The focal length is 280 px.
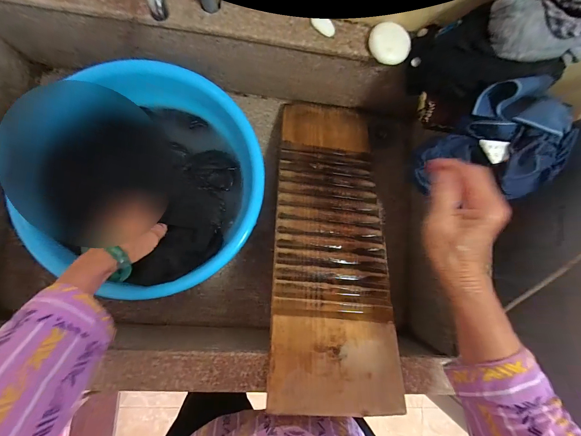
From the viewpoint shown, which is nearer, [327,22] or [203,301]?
[327,22]

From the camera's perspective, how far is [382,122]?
0.567 m

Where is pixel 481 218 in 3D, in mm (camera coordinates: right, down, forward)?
(175, 0, 254)

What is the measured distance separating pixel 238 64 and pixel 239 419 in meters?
0.565

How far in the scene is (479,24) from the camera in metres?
0.337

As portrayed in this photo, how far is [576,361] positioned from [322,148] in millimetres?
471

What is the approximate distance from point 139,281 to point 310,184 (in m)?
0.301

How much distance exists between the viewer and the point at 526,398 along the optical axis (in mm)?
240

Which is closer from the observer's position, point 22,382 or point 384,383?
point 22,382

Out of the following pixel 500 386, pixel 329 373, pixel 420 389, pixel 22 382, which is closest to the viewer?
pixel 22 382

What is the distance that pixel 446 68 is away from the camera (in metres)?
0.381

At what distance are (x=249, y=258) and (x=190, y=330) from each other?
0.169 meters

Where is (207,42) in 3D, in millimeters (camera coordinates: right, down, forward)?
(-122, -259, 409)

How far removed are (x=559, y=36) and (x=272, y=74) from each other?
376mm

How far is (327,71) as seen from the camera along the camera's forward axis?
471 mm

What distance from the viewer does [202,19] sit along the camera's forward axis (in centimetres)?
38.4

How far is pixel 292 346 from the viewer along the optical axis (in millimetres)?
357

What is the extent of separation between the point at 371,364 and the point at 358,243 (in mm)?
171

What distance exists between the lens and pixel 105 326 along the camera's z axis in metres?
0.296

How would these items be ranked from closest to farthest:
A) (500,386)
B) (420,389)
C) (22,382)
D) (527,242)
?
(22,382) < (500,386) < (420,389) < (527,242)

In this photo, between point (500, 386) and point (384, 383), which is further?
point (384, 383)

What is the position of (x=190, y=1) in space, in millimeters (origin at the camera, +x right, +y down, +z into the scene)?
(-136, -296, 380)

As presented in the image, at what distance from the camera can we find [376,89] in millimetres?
498
